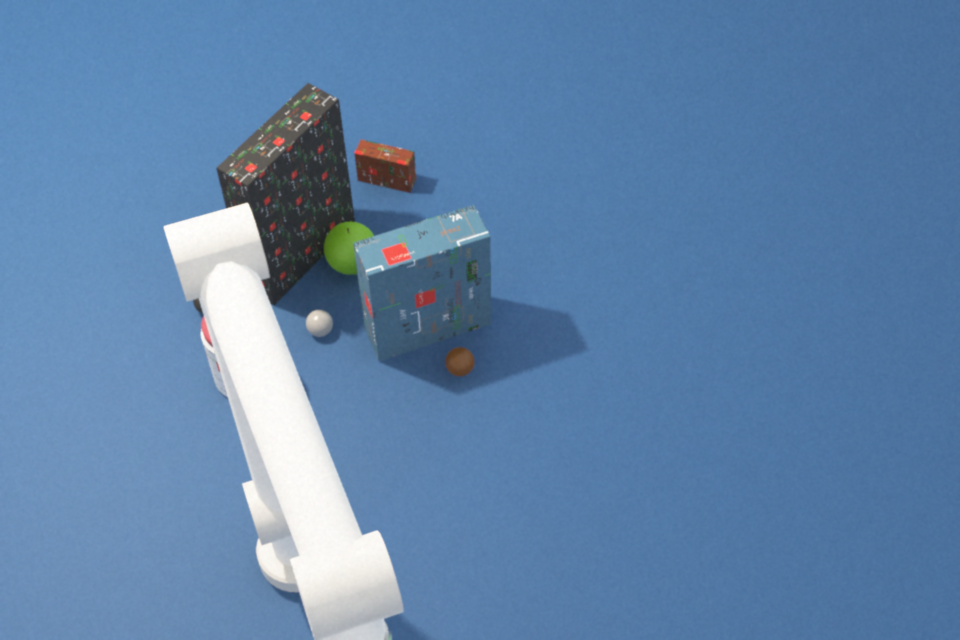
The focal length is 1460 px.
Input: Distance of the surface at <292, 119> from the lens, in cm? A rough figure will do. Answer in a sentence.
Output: The surface at <292, 119> lies at roughly 204 cm from the camera.
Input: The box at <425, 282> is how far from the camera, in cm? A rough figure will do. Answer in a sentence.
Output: As far as I can tell, the box at <425, 282> is 203 cm from the camera.
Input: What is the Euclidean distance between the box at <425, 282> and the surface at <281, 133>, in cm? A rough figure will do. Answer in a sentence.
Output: As the crow flies, the box at <425, 282> to the surface at <281, 133> is 29 cm.
